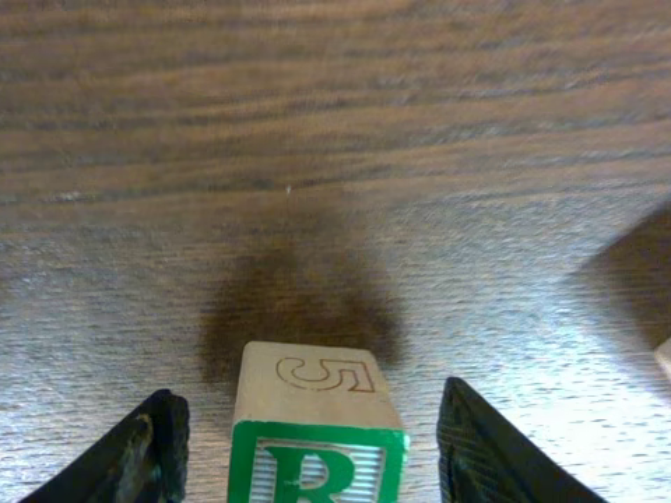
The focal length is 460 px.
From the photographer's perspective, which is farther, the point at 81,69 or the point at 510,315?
the point at 510,315

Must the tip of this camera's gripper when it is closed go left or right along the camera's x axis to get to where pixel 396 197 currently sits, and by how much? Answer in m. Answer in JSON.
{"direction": "right", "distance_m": 0.023}

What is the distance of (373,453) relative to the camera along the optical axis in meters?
0.081

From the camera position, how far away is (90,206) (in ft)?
0.313

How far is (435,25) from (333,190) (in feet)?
0.133

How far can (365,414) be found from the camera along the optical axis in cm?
8.3

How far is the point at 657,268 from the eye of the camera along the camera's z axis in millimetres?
116

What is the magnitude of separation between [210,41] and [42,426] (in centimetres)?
9.9

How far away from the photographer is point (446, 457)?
0.298 ft

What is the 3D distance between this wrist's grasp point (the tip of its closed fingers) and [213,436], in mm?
30

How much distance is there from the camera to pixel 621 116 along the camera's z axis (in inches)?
4.20

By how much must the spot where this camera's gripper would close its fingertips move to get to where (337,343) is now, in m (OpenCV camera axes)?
(0.010, -0.012, 0.015)

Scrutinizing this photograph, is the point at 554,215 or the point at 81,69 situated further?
the point at 554,215

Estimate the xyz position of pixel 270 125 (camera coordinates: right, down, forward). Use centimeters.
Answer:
(-1.4, -2.7, 9.7)

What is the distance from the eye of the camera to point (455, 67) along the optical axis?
10.0cm

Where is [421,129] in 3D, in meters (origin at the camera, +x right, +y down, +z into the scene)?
(0.019, -0.027, 0.102)

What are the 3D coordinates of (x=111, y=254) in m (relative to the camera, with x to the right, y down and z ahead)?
(-0.051, 0.001, 0.098)

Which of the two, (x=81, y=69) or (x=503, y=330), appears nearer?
(x=81, y=69)

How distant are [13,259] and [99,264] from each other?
0.063ft

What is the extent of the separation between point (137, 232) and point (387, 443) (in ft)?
0.222

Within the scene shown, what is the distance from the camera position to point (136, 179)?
0.096 m

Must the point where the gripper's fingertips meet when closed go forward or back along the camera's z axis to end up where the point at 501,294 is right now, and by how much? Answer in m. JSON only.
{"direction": "forward", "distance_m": 0.018}

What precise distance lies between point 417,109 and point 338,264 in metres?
0.038

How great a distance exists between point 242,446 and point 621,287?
9.7 centimetres

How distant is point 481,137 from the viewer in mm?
104
